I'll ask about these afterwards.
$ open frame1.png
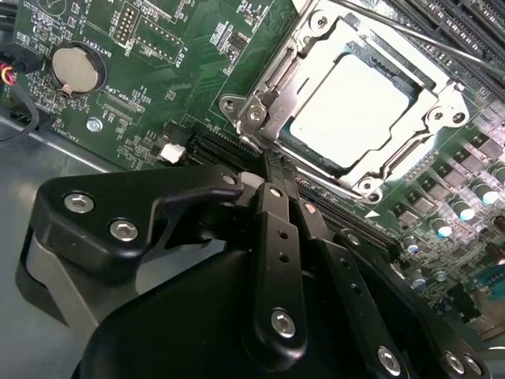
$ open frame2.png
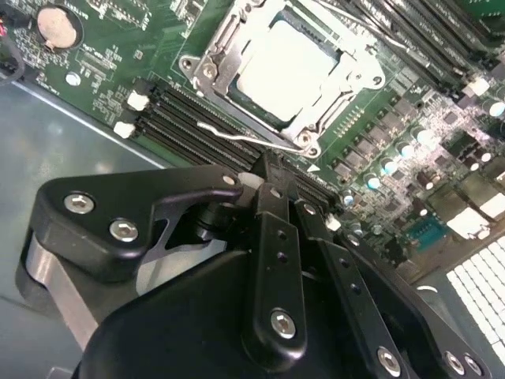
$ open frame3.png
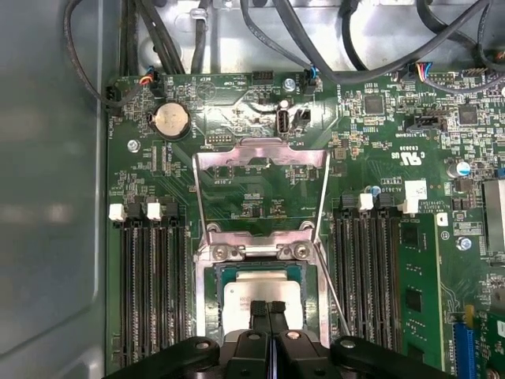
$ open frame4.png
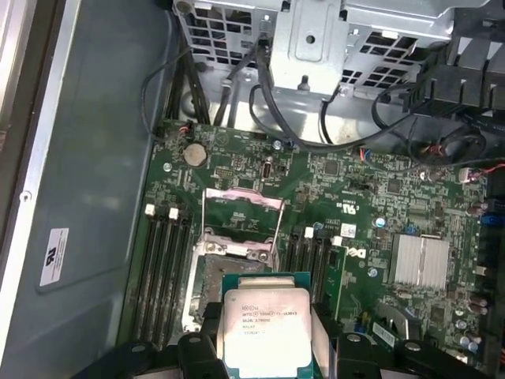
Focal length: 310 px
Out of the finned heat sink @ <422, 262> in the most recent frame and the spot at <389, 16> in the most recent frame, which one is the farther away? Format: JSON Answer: {"value": "finned heat sink @ <422, 262> in the most recent frame"}
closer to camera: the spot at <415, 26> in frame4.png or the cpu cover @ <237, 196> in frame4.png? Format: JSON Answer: {"value": "spot at <415, 26> in frame4.png"}
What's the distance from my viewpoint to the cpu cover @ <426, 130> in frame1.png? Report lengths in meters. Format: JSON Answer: {"value_m": 0.148}
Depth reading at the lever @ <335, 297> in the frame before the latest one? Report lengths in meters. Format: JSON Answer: {"value_m": 0.179}
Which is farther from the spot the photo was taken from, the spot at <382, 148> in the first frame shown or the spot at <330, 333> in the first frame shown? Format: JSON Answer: {"value": "spot at <382, 148> in the first frame shown"}
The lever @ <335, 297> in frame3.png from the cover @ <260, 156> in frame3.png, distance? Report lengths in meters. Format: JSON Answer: {"value_m": 0.092}
